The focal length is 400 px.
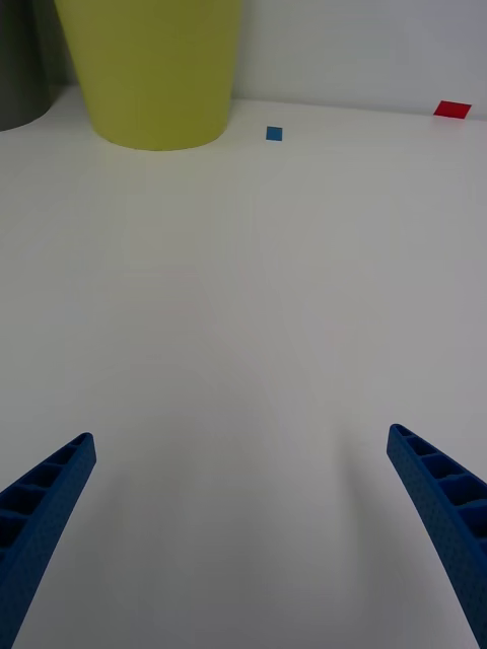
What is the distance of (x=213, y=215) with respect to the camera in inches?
13.55

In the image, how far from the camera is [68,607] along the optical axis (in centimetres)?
15.5

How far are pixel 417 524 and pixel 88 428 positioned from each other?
16.8 cm

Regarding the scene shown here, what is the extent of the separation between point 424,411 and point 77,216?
0.974 feet

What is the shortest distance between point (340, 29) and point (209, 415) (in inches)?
19.81

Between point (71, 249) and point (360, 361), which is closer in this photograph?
point (360, 361)

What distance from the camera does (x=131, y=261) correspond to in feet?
0.971

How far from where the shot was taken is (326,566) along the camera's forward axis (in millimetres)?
171

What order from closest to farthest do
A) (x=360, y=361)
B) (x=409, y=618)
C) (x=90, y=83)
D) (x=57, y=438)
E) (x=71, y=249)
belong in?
(x=409, y=618)
(x=57, y=438)
(x=360, y=361)
(x=71, y=249)
(x=90, y=83)

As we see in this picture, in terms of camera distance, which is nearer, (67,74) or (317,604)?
(317,604)

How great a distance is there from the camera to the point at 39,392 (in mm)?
218

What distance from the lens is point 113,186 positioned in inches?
14.34

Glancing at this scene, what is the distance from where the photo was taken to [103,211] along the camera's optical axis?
0.337 m

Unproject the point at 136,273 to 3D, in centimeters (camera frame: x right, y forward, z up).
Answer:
(-7.4, 28.8, 3.9)

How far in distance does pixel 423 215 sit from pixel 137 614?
0.372m

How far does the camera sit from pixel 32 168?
1.235ft

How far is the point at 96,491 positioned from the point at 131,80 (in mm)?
354

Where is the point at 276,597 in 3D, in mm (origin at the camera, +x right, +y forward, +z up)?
(15, 162, -112)

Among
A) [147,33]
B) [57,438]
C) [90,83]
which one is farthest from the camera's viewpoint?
[90,83]

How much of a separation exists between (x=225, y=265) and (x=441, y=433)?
181 millimetres

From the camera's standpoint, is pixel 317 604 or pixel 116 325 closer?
pixel 317 604

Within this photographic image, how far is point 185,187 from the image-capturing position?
1.220ft

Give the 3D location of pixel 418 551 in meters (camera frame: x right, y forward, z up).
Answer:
(0.081, 0.178, -0.101)
